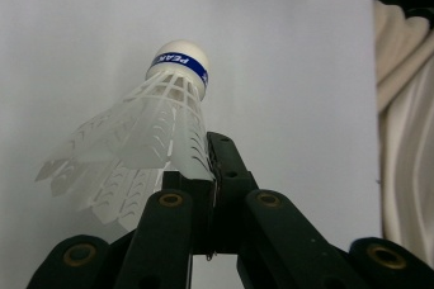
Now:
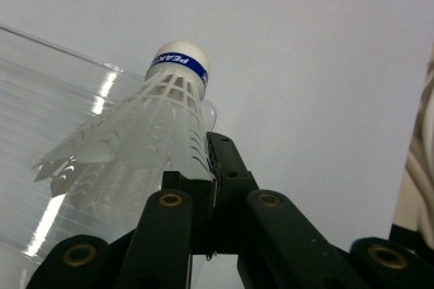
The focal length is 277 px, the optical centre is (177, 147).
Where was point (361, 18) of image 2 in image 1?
[273, 142]
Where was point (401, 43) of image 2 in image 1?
[338, 163]
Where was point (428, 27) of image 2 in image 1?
[365, 123]
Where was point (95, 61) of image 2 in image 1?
out of view
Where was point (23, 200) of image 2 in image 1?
out of view
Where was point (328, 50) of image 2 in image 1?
hidden
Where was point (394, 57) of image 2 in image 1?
[334, 189]
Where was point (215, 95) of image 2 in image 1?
out of view
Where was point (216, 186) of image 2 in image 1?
on the gripper
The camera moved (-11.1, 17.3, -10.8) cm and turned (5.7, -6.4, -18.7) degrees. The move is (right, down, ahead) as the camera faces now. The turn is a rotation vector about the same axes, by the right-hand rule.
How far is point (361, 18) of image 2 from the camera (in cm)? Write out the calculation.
In image 1: (273, 142)
Lens distortion: small
Corrected for the turn = (273, 142) rotated by (-5.7, 6.4, 18.7) degrees = (301, 208)
Shift in y = 208 - 18 = 190 px
Pixels from centre = 208 - 147 = 61 px
Depth = (focal length × move down - pixels from centre × move ahead) / shift = (277 × 17.3 - 61 × (-10.8)) / 190 = (4792.1 - (-658.8)) / 190 = 5450.9 / 190 = 28.7 cm
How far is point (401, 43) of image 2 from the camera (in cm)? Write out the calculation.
In image 1: (338, 163)
Lens distortion: small
Corrected for the turn = (338, 163) rotated by (-5.7, 6.4, 18.7) degrees = (366, 254)
Shift in y = 254 - 43 = 211 px
Pixels from centre = 254 - 147 = 107 px
Depth = (focal length × move down - pixels from centre × move ahead) / shift = (277 × 17.3 - 107 × (-10.8)) / 211 = (4792.1 - (-1155.6)) / 211 = 5947.7 / 211 = 28.2 cm
